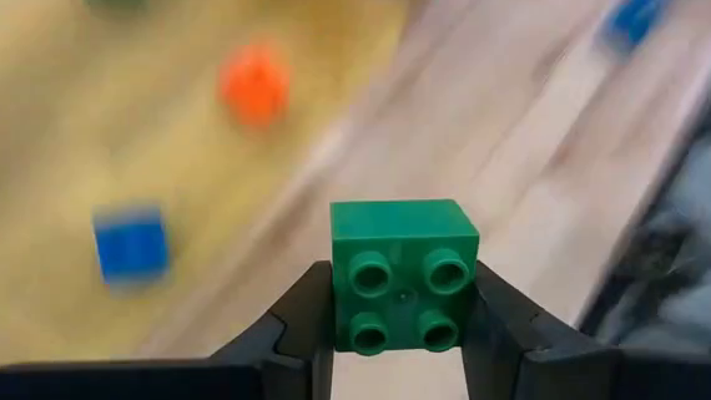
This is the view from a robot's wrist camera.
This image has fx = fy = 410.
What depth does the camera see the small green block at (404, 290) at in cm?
roughly 8.9 cm
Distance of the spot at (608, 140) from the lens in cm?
roughly 33.1 cm
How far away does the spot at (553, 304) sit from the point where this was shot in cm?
roughly 30.0 cm
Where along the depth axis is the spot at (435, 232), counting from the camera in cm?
roughly 8.8 cm
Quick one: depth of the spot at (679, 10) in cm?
roughly 37.3 cm
